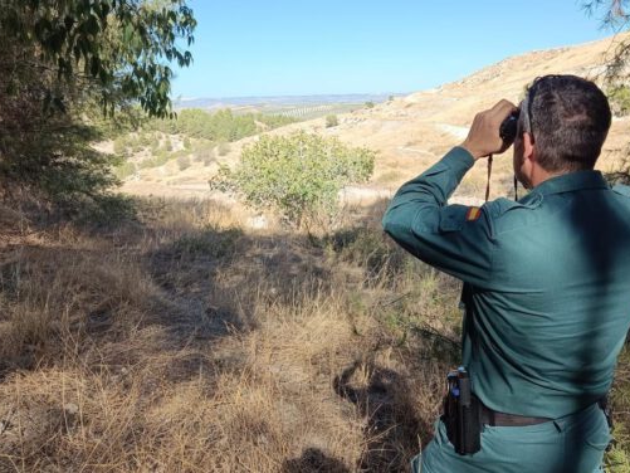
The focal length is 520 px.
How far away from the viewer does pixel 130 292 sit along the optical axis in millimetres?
4836

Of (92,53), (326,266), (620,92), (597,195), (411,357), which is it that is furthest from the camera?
(326,266)

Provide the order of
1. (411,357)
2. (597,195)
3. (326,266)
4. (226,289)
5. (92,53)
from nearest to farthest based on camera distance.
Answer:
(597,195) → (92,53) → (411,357) → (226,289) → (326,266)

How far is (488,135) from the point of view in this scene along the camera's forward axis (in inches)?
52.3

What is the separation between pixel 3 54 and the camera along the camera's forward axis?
5.48 meters

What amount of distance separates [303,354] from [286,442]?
3.88 ft

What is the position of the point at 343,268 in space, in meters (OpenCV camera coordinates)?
(0.38, 0.42, 6.76)

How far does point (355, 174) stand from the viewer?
1226 cm

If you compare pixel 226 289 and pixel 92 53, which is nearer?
pixel 92 53

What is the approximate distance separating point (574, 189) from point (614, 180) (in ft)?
6.96

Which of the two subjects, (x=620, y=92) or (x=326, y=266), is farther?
(x=326, y=266)

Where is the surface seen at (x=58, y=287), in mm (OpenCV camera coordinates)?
(-2254, 448, 4626)

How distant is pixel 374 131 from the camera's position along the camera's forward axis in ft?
180

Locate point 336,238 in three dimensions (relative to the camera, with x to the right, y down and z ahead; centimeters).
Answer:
(35, 3, 845)

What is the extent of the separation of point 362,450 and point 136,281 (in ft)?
10.2

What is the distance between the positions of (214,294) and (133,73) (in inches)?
101

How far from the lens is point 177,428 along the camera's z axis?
2779mm

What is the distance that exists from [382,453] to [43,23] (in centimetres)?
271

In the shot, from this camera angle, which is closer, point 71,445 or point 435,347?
point 71,445

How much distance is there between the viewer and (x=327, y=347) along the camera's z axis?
4.04 metres

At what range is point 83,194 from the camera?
8.11 metres

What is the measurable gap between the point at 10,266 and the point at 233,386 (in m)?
3.59

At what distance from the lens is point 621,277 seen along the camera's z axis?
3.94 feet
